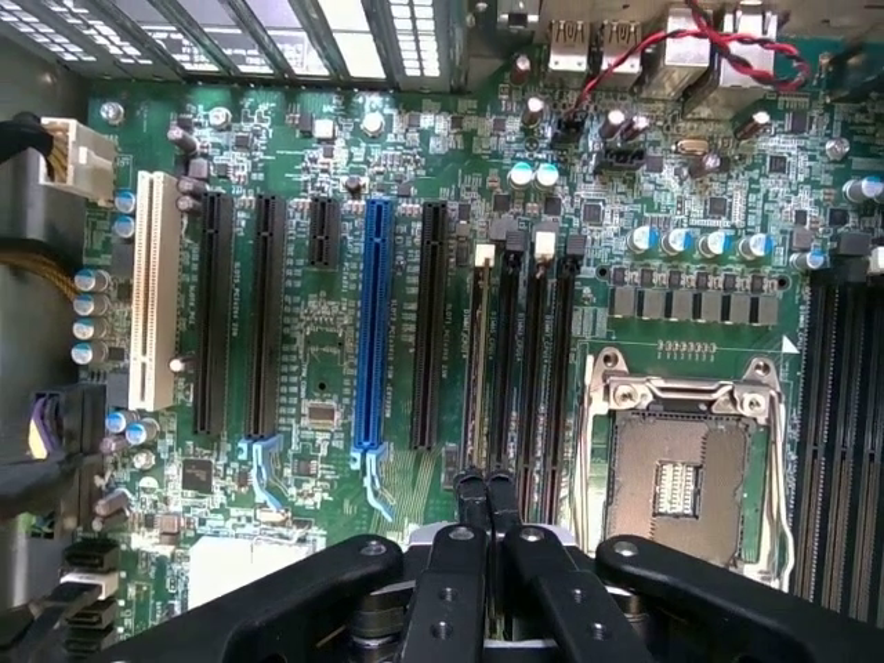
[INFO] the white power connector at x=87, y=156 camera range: 19 cm
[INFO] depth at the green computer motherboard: 19 cm
